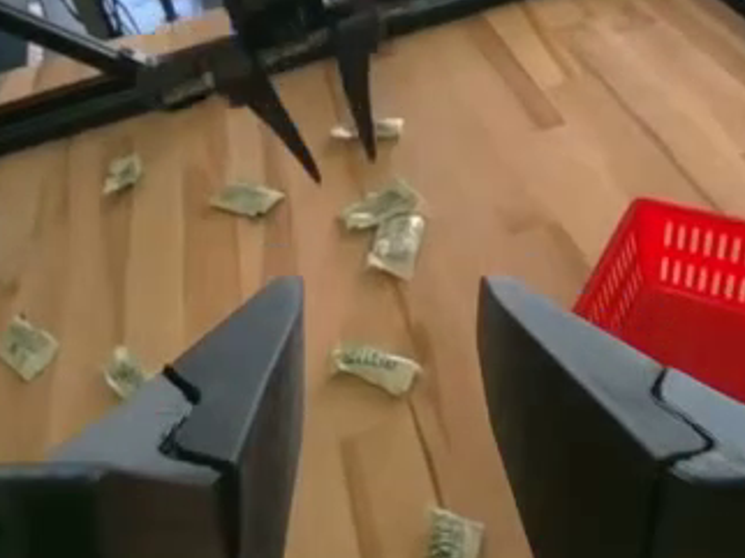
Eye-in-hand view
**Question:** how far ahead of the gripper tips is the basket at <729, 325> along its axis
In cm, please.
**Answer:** ~26.3 centimeters.

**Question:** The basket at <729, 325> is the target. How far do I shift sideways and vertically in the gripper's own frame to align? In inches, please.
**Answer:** 8.1 inches to the right; 6.3 inches down.

